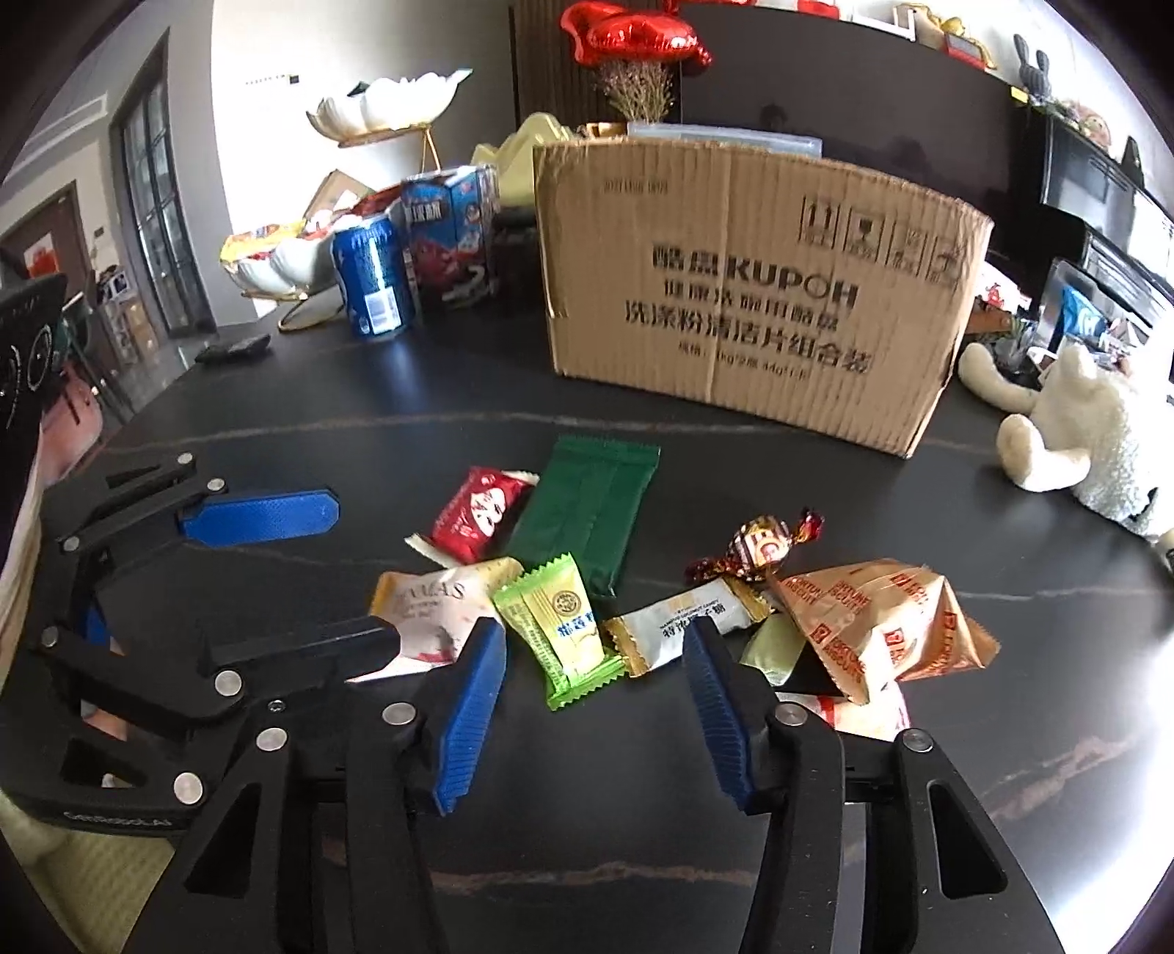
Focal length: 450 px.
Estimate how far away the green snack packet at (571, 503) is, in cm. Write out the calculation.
Real size ≈ 4.7 cm
Edge pixels: (533, 491), (632, 523)
Apparent size = √((632 - 533)² + (523 - 491)²) = 104 px
Distance = focal length · real size / apparent size = 450 · 4.7 / 104 = 20.3 cm
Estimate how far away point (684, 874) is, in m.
0.100
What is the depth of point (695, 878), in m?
0.099
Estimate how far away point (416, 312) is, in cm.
40.4
